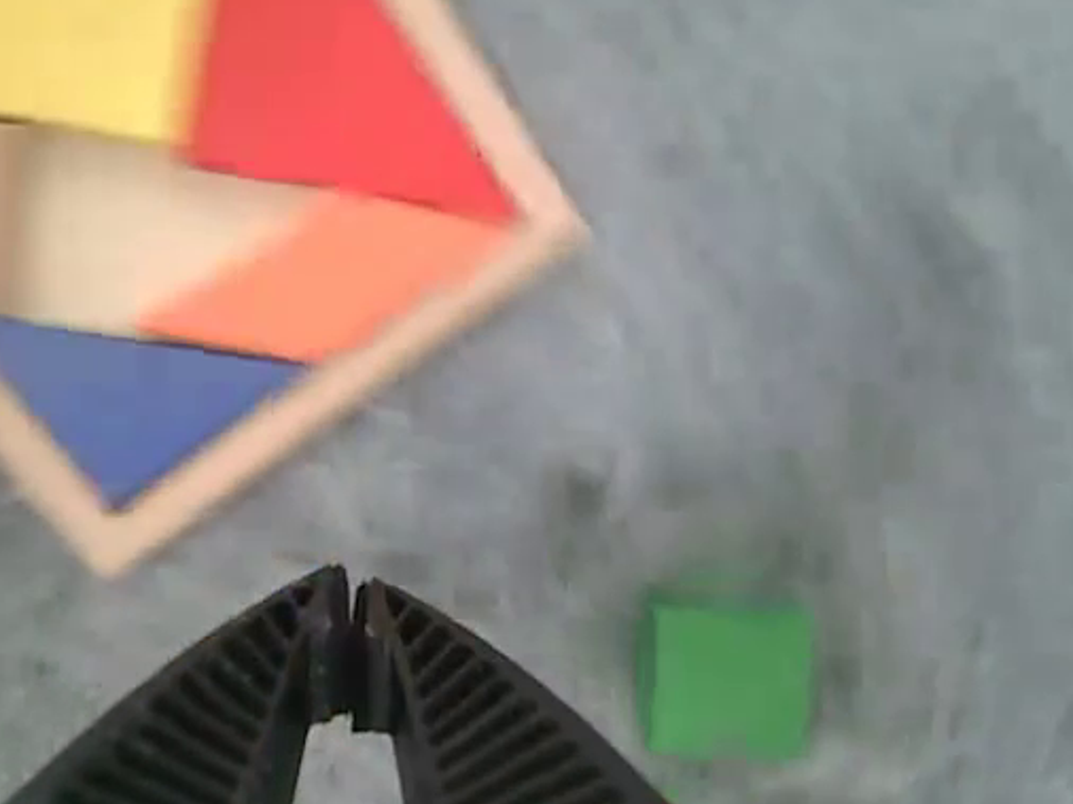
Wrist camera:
[request] Estimate the distance from the camera to the green square. (Unit: cm) Round it. Return JSON.
[reply] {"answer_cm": 21}
[request] How wide is the green square from the gripper's point of view, in cm? Round it. Return JSON.
[reply] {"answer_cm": 4}
[request] Please report the distance between the lens and the tray. (Unit: cm) Round it. Return JSON.
[reply] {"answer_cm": 20}
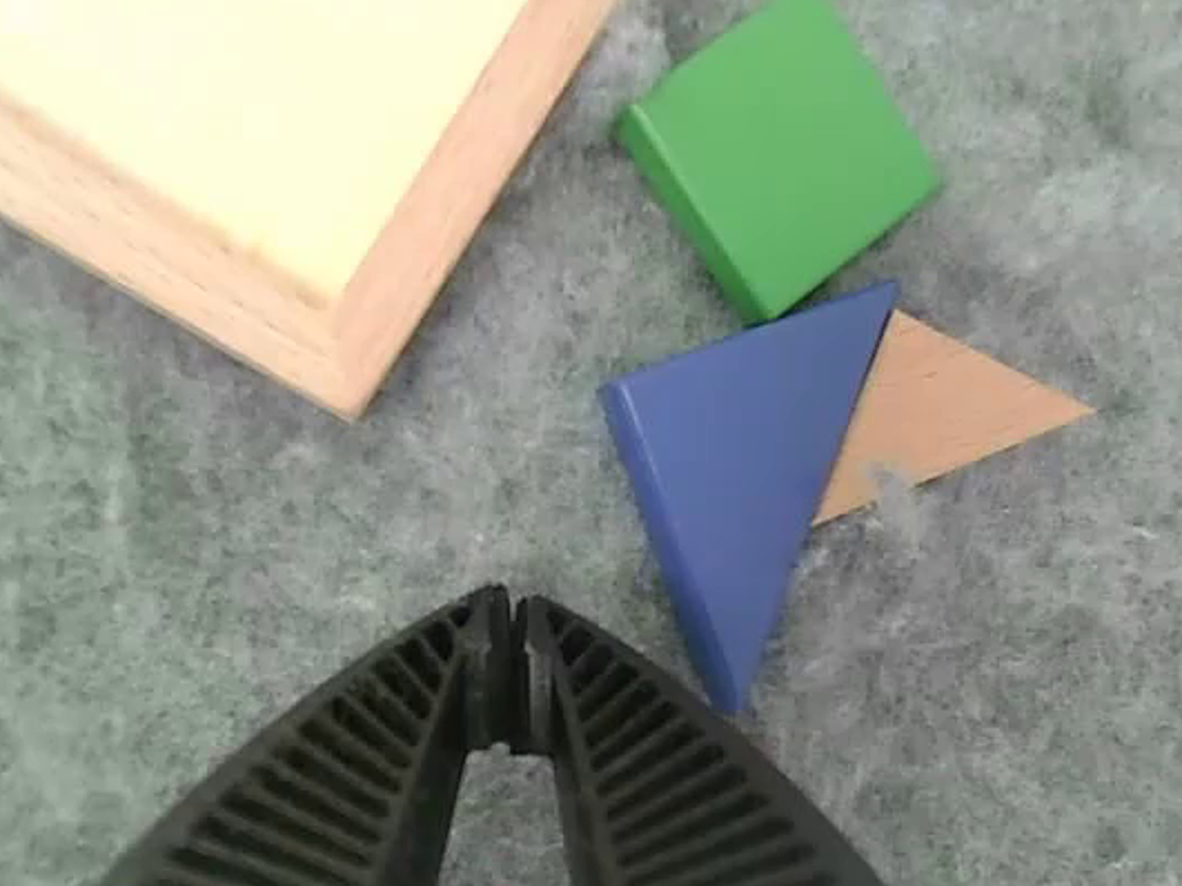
[request] Estimate the distance from the camera to the green square. (Unit: cm) Round it. Return JSON.
[reply] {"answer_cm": 14}
[request] Please report the distance between the lens and the dark blue triangle located at (740, 473). (Unit: cm) Round it. Return JSON.
[reply] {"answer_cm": 14}
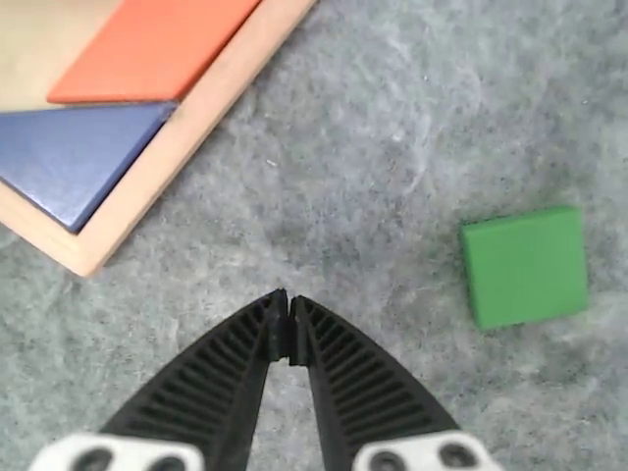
[request] Estimate the distance from the camera to the green square. (Unit: cm) Round it. Return JSON.
[reply] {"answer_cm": 14}
